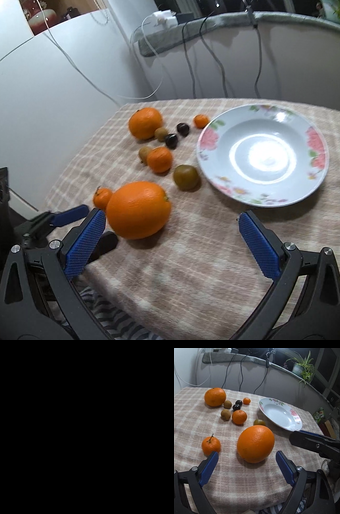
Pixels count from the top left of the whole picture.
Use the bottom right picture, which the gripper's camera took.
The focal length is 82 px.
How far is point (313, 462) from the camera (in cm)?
18.5
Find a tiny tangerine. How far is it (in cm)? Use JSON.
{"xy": [246, 401], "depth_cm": 28.7}
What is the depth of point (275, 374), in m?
0.446
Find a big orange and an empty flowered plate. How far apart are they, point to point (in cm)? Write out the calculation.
Big orange: pixel (255, 444), depth ≈ 12.3 cm
Empty flowered plate: pixel (280, 415), depth ≈ 30.1 cm
Difference in the image plane ≈ 14.2 cm
Depth difference = 30.1 - 12.3 = 17.8 cm
Distance = √(difference in the image plane² + depth difference²) = √(14.2² + 17.8²) = 22.8 cm
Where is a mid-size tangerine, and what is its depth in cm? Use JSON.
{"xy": [239, 416], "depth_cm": 20.1}
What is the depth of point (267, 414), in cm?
27.2
